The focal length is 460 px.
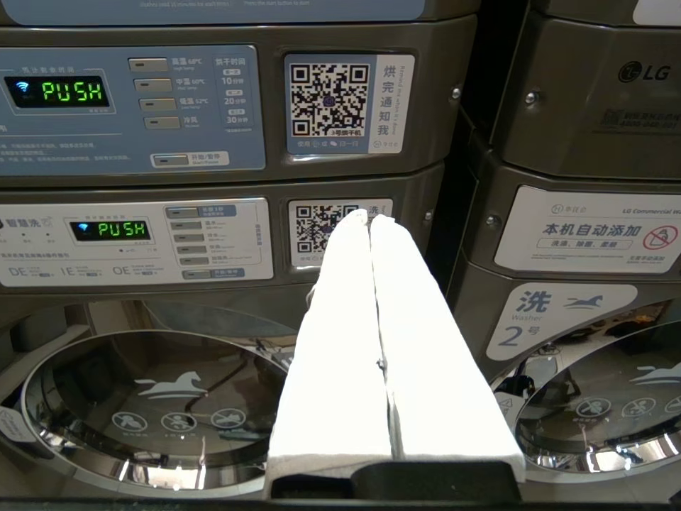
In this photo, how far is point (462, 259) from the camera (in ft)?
1.832

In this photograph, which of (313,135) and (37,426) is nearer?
(313,135)

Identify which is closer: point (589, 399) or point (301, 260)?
point (301, 260)

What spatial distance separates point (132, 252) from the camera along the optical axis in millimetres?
448

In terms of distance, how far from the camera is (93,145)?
36.9 cm

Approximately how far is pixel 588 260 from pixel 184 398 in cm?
56.0

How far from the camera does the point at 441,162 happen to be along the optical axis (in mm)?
452

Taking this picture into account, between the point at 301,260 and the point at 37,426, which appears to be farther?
the point at 37,426

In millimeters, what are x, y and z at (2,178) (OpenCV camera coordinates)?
(-290, -66, 386)

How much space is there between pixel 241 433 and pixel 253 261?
38.5 centimetres

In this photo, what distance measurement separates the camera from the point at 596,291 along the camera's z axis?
0.544 meters

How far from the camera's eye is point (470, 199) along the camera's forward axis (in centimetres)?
51.5

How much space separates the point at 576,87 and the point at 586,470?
0.753m

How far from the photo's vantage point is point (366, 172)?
0.424 meters

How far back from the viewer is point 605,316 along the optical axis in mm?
573

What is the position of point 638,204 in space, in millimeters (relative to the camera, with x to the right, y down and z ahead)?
(292, -50, 461)

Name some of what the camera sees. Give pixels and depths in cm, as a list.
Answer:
- control panel [113,237]: 43.5 cm

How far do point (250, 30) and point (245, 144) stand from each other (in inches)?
3.54
